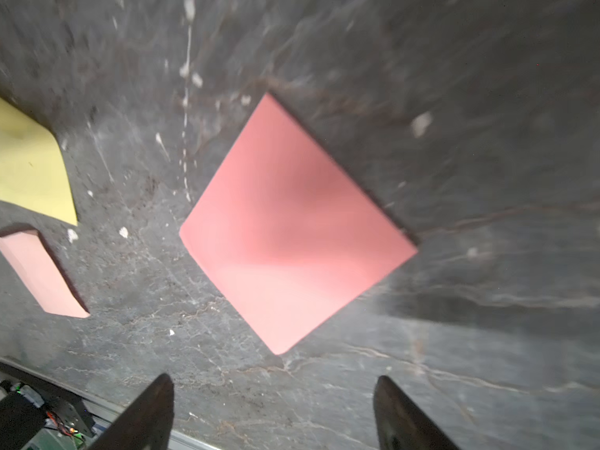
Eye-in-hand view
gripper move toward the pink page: Right: 0.6 cm, up: 4.0 cm and forward: 4.1 cm.
